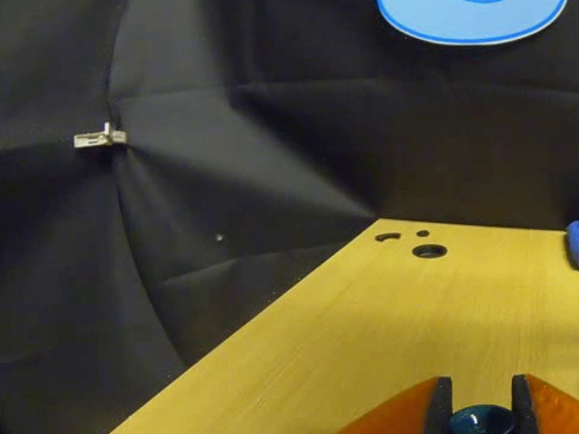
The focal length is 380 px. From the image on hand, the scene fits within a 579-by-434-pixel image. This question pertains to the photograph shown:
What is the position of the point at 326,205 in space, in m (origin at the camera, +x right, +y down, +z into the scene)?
(0.075, -0.026, 0.784)

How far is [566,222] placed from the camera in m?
0.547

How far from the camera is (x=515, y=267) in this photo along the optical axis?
1.610ft

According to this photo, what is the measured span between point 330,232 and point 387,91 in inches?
13.78

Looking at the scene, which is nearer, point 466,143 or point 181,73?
point 466,143

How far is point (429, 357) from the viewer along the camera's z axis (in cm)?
32.6

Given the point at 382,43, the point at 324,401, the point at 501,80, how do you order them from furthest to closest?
the point at 382,43 > the point at 501,80 > the point at 324,401

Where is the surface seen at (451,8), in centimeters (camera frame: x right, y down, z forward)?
(19.9, -35.2, 45.3)

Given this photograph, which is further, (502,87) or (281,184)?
(281,184)

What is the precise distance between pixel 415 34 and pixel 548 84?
225 millimetres

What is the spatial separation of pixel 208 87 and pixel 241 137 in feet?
0.433

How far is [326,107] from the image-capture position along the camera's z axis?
0.664m

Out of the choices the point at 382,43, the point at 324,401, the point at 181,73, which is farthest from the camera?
the point at 181,73

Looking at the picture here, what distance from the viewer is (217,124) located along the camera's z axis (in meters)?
0.730

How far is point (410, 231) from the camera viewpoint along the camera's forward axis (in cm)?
71.4

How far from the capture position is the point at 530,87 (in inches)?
18.13

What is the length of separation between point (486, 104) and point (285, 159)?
0.398 metres

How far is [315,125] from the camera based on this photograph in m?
0.695

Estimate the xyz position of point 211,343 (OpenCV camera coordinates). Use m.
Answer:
(-0.195, 0.293, 0.784)

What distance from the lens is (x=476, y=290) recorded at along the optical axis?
17.52 inches

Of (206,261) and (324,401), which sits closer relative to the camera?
(324,401)

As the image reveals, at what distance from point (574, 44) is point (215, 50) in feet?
2.082

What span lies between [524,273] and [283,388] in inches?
15.17
